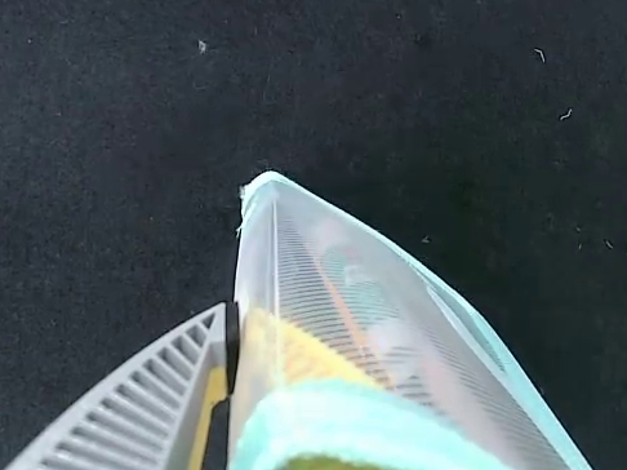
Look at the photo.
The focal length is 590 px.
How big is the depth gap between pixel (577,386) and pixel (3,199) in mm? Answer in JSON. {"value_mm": 44}
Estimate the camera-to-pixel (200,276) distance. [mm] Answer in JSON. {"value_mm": 200}
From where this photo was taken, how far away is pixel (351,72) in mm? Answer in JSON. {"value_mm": 204}
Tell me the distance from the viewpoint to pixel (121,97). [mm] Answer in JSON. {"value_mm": 191}
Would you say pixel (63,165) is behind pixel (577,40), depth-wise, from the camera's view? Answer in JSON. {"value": false}
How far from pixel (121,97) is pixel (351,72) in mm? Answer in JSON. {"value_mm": 79}
